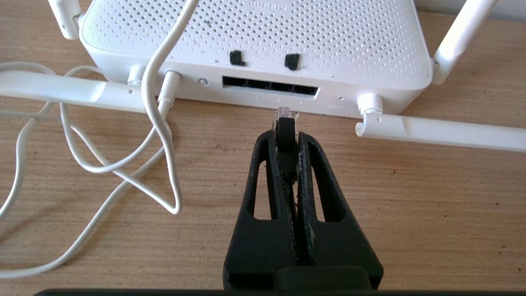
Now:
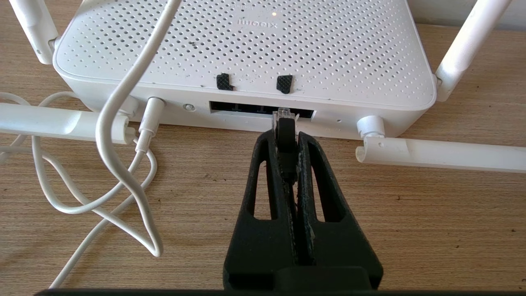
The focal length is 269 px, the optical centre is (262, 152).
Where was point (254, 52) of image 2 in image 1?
[264, 32]
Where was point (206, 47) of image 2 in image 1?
[220, 26]
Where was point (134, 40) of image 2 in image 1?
[153, 17]
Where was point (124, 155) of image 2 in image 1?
[141, 125]
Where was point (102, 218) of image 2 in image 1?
[123, 180]
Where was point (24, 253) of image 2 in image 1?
[55, 207]
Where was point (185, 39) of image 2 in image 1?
[201, 18]
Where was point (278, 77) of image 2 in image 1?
[286, 55]
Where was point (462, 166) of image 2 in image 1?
[453, 142]
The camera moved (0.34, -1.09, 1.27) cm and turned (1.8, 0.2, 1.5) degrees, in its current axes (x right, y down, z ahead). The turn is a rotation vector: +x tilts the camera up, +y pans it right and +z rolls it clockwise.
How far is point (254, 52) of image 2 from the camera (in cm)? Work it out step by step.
In image 1: (264, 32)
Lens distortion: small
Corrected for the turn = (264, 32) rotated by (-1.8, -0.2, -1.5) degrees = (260, 42)
Shift in y = 42 − 52 = -10 px
Pixels from centre = 42 − 152 = -110 px
Depth = (focal length × move down − pixels from centre × move ahead) / shift = (269 × (-1.09) − (-110) × 1.27) / (-10) = (-293.21 − (-139.7)) / (-10) = -153.51 / (-10) = 15.4 cm
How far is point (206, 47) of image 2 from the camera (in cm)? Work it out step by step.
In image 1: (220, 26)
Lens distortion: small
Corrected for the turn = (220, 26) rotated by (-1.8, -0.2, -1.5) degrees = (216, 37)
Shift in x = 216 − 206 = 10 px
Pixels from centre = 216 − 262 = -46 px
Depth = (focal length × move right − pixels from centre × move ahead) / shift = (269 × 0.34 − (-46) × 1.27) / 10 = (91.46 − (-58.42)) / 10 = 149.88 / 10 = 15.0 cm
